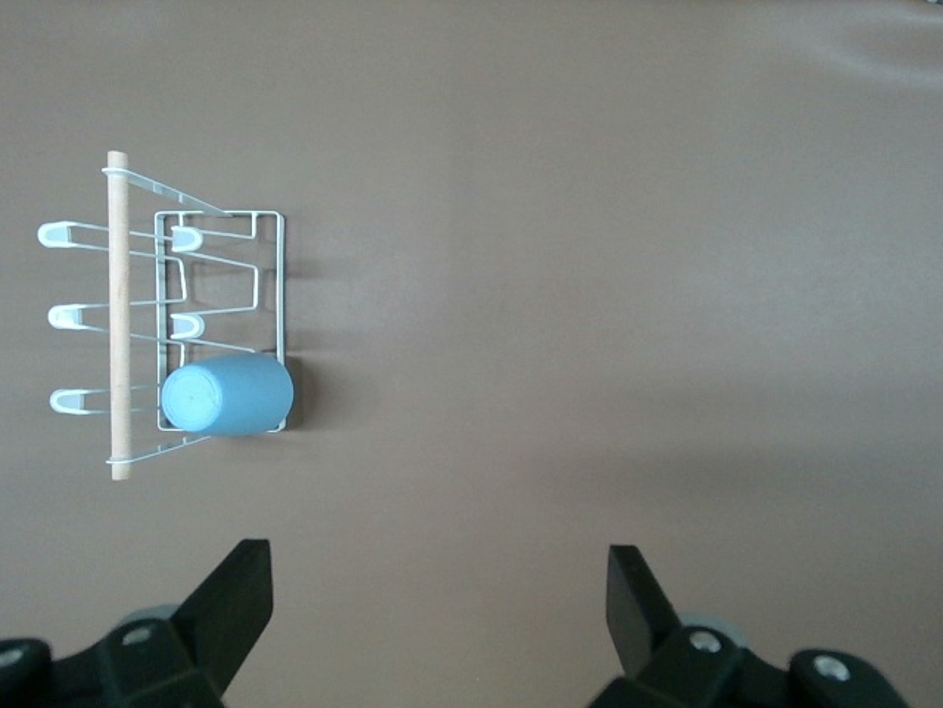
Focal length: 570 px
<question>In a 1x2 grid whose cells are indexed by increasing x, which cell contains the rack at column 276, row 282, column 0 or column 1?
Options: column 0 | column 1</question>
<answer>column 0</answer>
<question>Of two statements, 'the rack at column 276, row 282 is left of the centre' and 'the rack at column 276, row 282 is right of the centre', which is false, the first or the second?
Options: the second | the first</question>
<answer>the second</answer>
